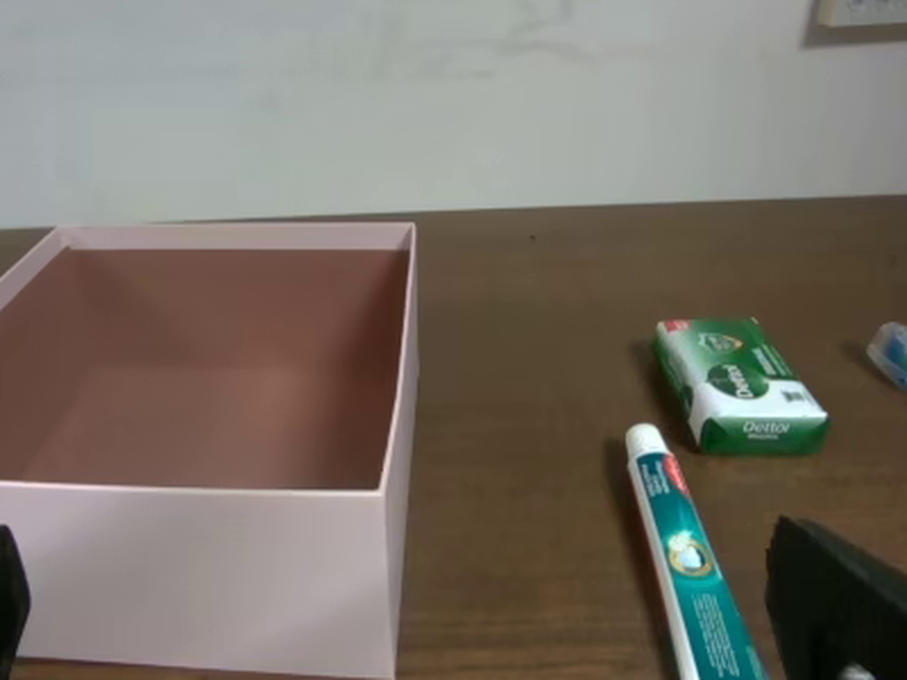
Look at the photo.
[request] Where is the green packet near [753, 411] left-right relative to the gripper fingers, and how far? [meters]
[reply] Right by 0.174 m.
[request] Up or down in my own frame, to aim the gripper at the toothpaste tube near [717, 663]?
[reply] Down.
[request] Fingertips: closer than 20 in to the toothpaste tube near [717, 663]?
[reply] Yes.
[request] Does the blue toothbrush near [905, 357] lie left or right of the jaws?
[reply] Right.
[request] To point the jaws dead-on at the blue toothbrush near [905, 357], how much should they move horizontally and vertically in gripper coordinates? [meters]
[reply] Right by 0.281 m / down by 0.120 m.
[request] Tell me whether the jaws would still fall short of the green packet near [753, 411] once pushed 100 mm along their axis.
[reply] Yes.
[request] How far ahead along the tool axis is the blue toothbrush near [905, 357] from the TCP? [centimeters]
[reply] 27.1 cm.
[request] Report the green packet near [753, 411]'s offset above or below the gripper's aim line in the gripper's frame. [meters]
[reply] Down by 0.119 m.
